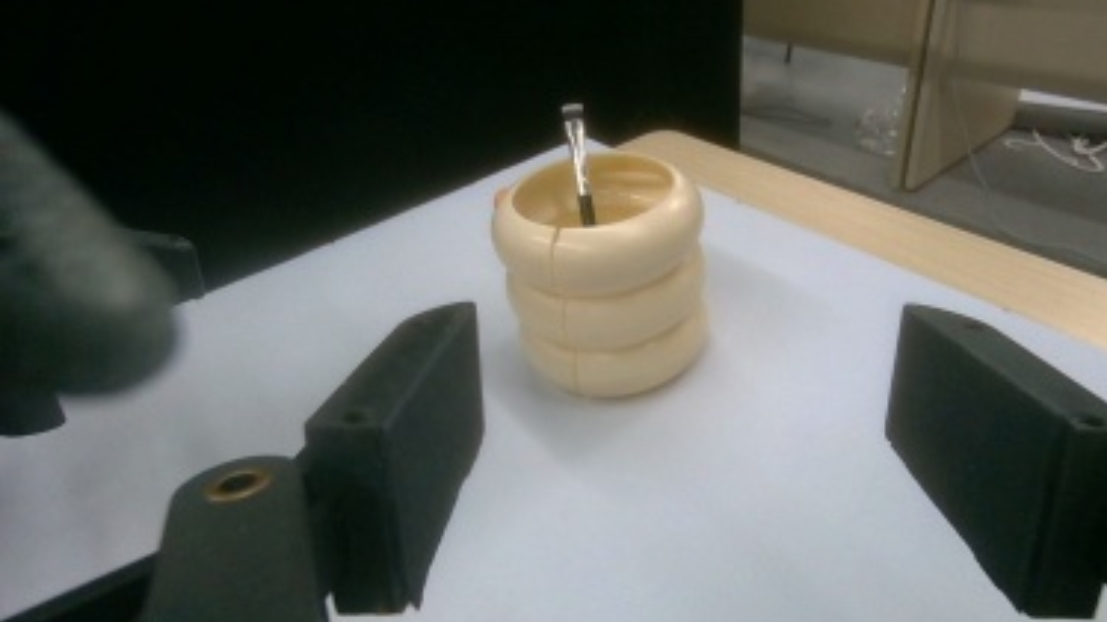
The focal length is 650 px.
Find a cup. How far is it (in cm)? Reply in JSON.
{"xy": [602, 279], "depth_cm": 28.6}
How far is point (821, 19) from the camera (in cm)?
183.5
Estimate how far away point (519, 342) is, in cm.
38.2
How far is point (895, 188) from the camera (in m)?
1.883
